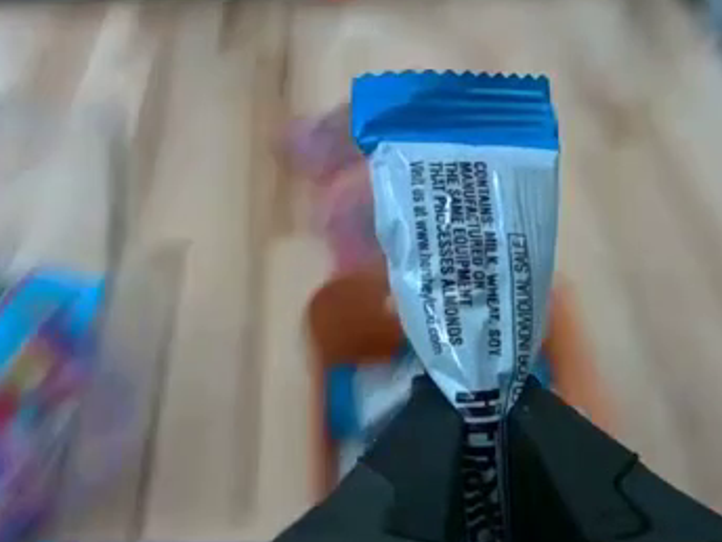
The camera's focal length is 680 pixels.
1. Check which of point 248,17 and the blue-and-white candy bar seen at 454,217 is farther from the camera. Answer in a sentence.
Seen from the camera, of point 248,17 and the blue-and-white candy bar seen at 454,217 the further one is point 248,17.
2. distance from camera to point 309,72? (Unit: cm) Tell me briefly.
The range from the camera to point 309,72 is 46.9 centimeters.
3. what depth is point 441,160 at
(Unit: cm) Tell me briefly.
The z-distance from the camera to point 441,160 is 9.8 centimeters.
4. What distance separates point 320,395 from the camera? (Unit: cm) Tell me briefly.
The depth of point 320,395 is 26.3 centimeters.
